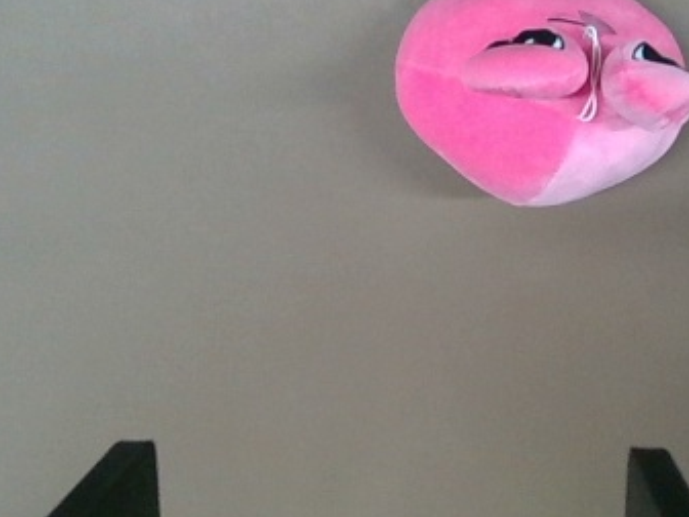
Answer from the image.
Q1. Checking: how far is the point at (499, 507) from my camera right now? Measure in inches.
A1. 26.3 in

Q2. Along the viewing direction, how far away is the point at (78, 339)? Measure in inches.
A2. 26.8 in

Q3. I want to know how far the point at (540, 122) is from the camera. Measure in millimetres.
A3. 418 mm

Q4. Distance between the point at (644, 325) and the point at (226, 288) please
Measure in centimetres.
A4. 32.6 cm

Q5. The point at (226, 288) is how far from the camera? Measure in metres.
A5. 0.643 m

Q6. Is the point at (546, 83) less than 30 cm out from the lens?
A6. no

